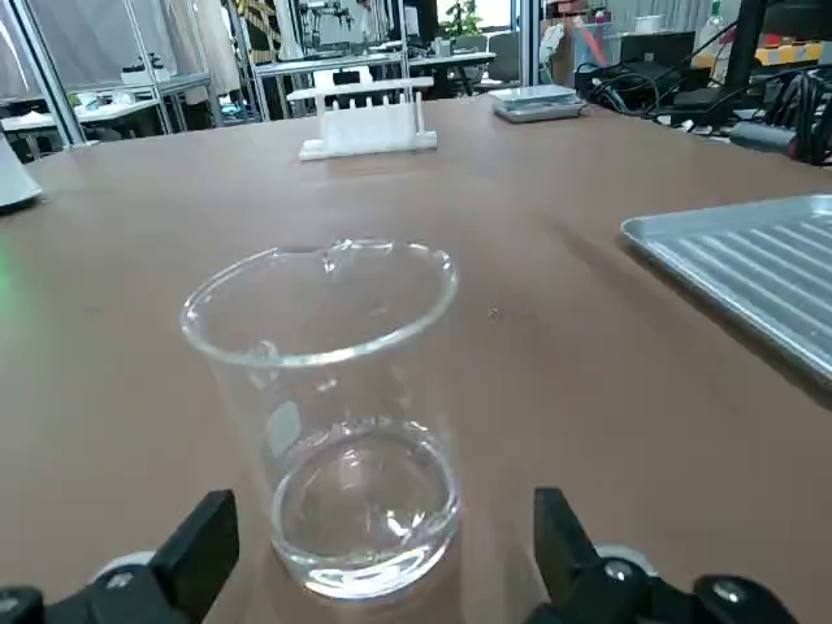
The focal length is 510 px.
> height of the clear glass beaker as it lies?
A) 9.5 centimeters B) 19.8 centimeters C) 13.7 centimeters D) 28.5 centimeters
A) 9.5 centimeters
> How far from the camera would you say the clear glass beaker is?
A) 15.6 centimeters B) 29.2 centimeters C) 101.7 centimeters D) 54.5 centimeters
A) 15.6 centimeters
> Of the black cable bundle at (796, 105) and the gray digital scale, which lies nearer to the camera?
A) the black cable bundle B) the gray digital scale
A) the black cable bundle
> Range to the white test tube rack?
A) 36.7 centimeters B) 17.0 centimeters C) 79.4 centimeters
C) 79.4 centimeters
